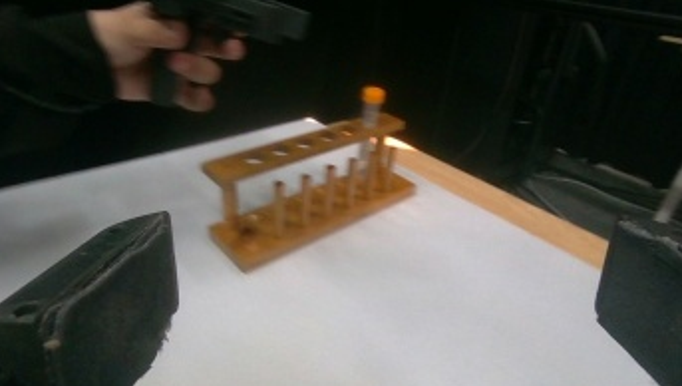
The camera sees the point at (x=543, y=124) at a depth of 1.57 m.
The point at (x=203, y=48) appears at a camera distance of 0.36 m.
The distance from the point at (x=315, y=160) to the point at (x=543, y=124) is 1.27 m.
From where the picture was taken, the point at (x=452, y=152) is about 1.65 m away.
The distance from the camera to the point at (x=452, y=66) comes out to 1.49 m.
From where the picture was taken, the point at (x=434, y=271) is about 0.41 m away.
